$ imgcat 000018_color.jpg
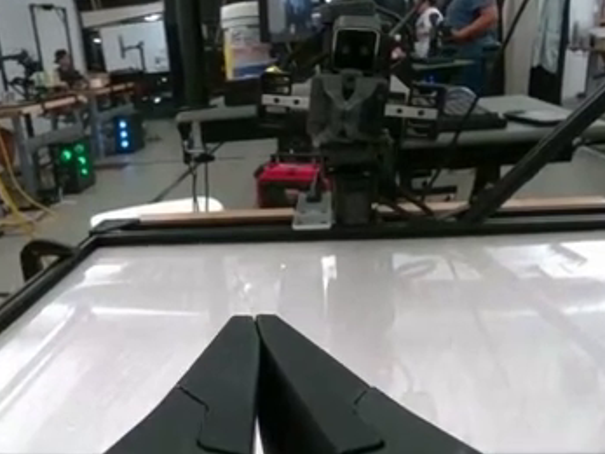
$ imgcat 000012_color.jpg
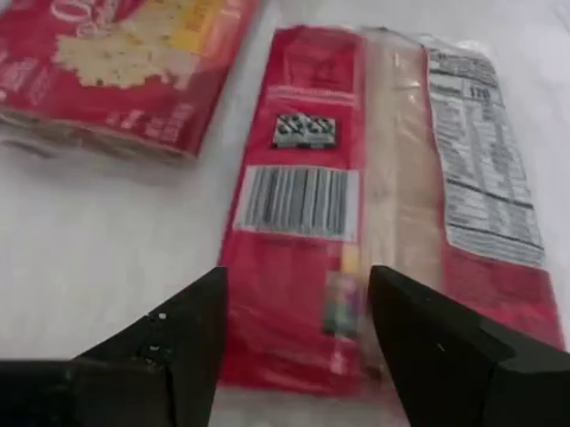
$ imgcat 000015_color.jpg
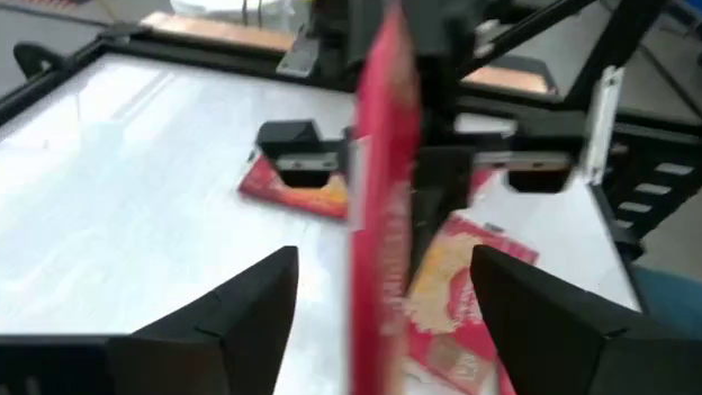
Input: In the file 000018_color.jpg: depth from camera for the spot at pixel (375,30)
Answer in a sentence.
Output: It's 0.576 meters away.
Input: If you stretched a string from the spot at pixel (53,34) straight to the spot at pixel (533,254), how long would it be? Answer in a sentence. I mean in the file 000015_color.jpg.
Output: I get 3.216 meters.
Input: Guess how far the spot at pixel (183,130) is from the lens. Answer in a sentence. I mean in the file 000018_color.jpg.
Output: It's 1.207 meters away.
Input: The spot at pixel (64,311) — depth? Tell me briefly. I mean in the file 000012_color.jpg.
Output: 0.108 meters from the camera.
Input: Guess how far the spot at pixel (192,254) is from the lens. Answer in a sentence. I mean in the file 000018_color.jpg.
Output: I'd say 0.750 meters.
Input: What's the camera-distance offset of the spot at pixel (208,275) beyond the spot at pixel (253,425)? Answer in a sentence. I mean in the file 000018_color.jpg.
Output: The spot at pixel (208,275) is 0.610 meters farther back.
